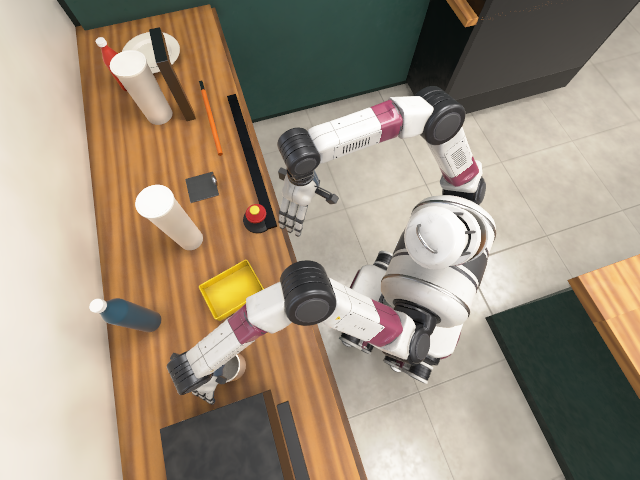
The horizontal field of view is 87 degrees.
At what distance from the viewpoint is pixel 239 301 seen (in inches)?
45.09

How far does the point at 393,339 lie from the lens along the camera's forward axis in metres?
0.761

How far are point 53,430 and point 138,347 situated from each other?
1.080ft

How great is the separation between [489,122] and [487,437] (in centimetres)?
213.6

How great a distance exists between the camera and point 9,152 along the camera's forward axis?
0.912 m

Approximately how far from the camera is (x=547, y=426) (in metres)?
1.773

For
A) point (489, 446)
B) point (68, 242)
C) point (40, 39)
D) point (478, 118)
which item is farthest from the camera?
point (478, 118)

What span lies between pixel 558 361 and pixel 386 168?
1514mm

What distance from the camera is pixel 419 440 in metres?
1.817

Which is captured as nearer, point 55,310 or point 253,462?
point 253,462

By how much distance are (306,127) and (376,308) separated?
2079 mm

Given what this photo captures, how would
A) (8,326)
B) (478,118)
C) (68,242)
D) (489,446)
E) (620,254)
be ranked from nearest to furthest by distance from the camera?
(8,326) < (68,242) < (489,446) < (620,254) < (478,118)

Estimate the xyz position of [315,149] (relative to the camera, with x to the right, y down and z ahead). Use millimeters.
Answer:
(-9, -175, 656)

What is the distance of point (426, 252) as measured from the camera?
2.115ft

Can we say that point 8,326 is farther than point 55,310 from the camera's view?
No

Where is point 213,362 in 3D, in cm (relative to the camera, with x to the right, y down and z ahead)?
(-21.0, 24.2, 66.9)

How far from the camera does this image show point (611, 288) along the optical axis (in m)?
1.225

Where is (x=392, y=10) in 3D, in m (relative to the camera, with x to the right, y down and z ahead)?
(0.436, -1.379, 2.037)

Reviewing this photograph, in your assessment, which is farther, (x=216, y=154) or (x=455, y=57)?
(x=455, y=57)

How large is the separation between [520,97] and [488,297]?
1.563 metres

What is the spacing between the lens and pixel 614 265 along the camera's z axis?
125.6 cm

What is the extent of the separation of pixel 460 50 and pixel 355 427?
218.3 cm

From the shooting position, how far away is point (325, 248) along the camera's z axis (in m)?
2.207
